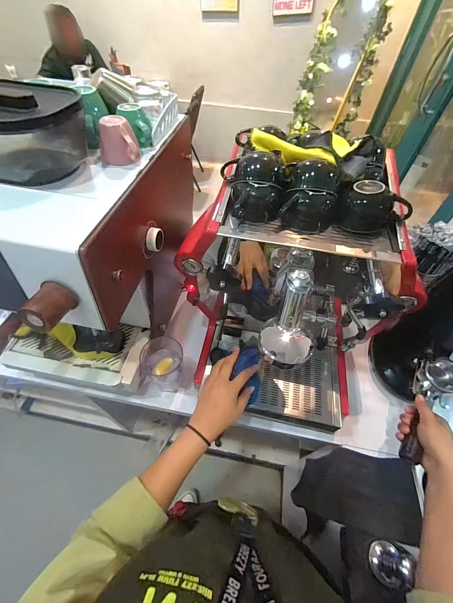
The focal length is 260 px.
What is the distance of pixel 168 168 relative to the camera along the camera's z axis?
562mm

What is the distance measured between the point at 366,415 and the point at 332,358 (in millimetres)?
162

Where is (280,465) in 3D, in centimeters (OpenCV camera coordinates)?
(25.4, 77.4, 122.3)

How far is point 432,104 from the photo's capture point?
5.021 feet

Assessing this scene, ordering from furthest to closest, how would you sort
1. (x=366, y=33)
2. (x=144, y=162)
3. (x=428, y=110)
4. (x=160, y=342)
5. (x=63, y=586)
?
1. (x=366, y=33)
2. (x=428, y=110)
3. (x=160, y=342)
4. (x=144, y=162)
5. (x=63, y=586)

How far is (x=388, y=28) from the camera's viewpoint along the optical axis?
174.5 centimetres

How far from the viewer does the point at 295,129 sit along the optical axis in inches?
88.03

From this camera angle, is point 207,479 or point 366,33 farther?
point 366,33

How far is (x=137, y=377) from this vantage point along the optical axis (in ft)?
1.85

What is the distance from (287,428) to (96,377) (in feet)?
1.41

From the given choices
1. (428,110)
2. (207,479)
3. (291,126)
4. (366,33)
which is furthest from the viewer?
(291,126)

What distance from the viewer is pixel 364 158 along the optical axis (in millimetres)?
439

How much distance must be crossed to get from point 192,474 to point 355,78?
2844 millimetres

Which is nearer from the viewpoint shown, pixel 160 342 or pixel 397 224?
pixel 397 224

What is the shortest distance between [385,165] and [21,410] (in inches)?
67.55

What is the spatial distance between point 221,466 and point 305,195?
1.30m

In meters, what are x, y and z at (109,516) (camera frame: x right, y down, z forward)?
(-0.168, 0.308, 0.370)

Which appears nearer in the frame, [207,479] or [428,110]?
[207,479]

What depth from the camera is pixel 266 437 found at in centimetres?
127.7

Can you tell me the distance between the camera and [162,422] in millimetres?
1293

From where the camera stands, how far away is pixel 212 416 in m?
0.45

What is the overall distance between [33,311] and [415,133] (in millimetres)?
2231

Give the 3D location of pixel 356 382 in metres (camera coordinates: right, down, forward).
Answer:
(0.331, 0.207, 0.658)
